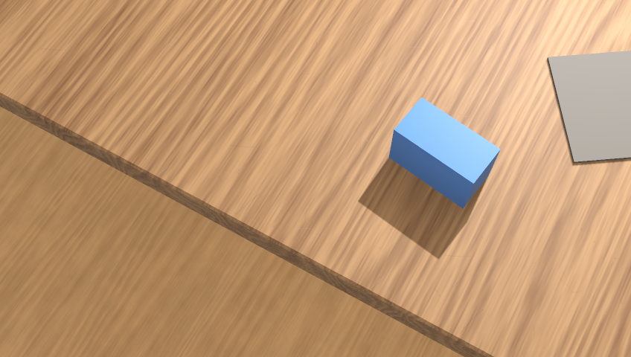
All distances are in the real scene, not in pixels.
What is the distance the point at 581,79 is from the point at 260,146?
24.9cm

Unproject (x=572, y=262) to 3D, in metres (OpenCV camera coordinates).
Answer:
(0.177, 0.057, 0.543)

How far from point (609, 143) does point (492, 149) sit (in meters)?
0.107

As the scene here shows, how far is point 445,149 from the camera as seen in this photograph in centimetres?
53.1

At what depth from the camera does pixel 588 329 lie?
52.3 centimetres

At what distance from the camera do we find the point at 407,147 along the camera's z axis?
1.787 feet

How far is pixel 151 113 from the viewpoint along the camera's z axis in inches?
23.36

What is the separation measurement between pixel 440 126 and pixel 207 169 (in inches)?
6.70

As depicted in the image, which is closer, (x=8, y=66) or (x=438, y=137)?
(x=438, y=137)

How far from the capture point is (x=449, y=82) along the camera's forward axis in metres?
0.603

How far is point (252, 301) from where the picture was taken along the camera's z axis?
45.92 inches

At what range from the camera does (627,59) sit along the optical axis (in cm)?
60.8

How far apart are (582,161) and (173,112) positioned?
303 millimetres

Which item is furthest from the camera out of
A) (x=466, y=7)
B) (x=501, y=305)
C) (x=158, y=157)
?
(x=466, y=7)

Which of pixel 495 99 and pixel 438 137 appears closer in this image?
pixel 438 137

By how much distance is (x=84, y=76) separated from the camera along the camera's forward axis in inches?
23.90

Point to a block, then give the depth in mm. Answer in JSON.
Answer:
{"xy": [443, 152], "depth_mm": 530}

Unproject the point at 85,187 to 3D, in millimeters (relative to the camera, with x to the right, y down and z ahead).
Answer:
(-363, 13, 1245)
